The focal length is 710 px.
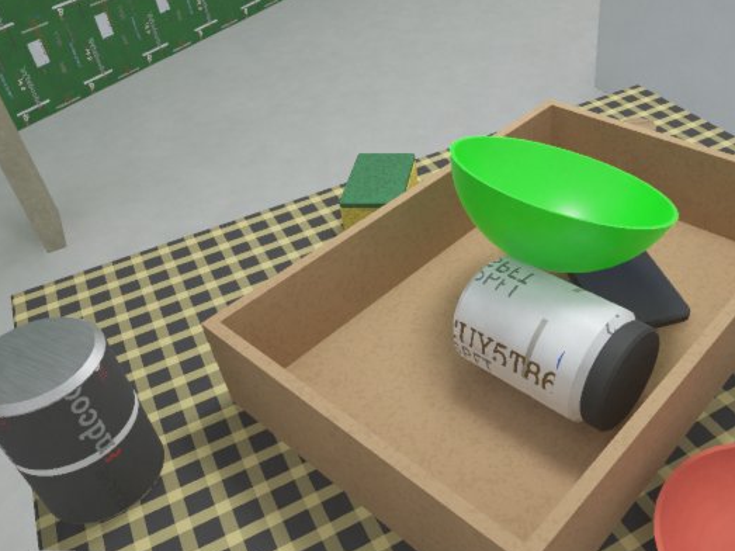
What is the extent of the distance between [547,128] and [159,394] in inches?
15.86

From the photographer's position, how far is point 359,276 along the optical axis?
0.549 metres

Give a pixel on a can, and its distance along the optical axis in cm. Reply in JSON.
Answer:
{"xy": [66, 418], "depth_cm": 40.2}

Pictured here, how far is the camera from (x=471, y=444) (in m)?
0.453

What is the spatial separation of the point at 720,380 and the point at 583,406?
0.110m

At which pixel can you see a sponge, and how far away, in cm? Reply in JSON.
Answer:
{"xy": [375, 184], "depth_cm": 64.6}

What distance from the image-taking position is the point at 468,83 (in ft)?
7.849

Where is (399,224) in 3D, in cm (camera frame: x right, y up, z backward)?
(2.6, 4.0, -55.8)

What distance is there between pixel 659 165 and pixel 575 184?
0.098 m

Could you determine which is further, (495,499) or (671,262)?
(671,262)

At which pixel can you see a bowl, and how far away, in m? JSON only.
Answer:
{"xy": [558, 191], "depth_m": 0.547}

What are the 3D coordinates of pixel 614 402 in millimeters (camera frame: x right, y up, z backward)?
(149, -77, -415)

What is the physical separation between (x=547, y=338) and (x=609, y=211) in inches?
6.13

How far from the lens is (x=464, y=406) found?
1.567ft

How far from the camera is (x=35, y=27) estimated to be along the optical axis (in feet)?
8.076

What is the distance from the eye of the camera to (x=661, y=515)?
37.0 centimetres

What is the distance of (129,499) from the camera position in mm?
455

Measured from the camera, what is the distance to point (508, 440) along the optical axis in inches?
17.74
